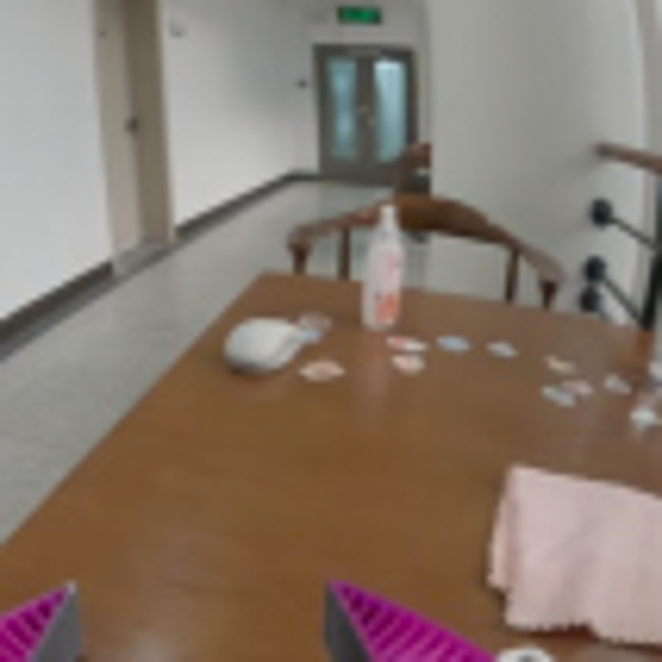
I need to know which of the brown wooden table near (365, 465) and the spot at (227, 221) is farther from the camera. The spot at (227, 221)
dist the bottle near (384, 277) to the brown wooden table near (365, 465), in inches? ~11.4 in
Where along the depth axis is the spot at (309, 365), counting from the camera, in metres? ~0.592 m
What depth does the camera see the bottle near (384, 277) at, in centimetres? ~66.2 cm
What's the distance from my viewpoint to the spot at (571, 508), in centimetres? ~36.9 cm
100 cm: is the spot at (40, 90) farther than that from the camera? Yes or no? Yes
